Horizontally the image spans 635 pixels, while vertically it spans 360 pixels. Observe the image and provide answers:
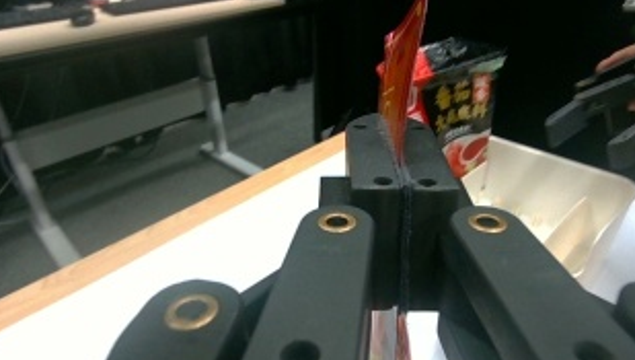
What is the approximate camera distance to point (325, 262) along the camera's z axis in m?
0.067

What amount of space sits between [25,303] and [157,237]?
144 millimetres

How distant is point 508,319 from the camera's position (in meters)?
0.053

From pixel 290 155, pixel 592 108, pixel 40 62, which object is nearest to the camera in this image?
pixel 592 108

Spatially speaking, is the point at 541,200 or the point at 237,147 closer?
the point at 541,200

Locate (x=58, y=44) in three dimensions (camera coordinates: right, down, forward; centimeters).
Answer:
(-61.5, -32.5, 111.2)

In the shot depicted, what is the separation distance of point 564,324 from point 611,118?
39.4cm

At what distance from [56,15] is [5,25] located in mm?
136

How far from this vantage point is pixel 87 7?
1.505 metres

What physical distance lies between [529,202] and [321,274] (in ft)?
1.671

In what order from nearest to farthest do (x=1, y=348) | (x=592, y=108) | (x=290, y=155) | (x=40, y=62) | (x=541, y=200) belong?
(x=592, y=108)
(x=1, y=348)
(x=541, y=200)
(x=40, y=62)
(x=290, y=155)

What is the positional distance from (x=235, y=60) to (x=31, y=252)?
1.418 m

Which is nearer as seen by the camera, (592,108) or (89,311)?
(592,108)

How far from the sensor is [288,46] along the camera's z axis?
2783 mm

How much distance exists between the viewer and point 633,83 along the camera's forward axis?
347mm

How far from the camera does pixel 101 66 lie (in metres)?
2.052

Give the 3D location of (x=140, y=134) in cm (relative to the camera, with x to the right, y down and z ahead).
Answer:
(-86.7, -22.5, 228.6)

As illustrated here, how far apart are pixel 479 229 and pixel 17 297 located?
562 millimetres

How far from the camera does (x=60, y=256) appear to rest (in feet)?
5.166

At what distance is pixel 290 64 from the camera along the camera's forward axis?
2.843 metres

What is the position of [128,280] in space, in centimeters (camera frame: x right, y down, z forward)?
(-19.7, 10.6, 48.9)

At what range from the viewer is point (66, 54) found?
1.091 meters

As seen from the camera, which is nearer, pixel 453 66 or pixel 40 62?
pixel 453 66
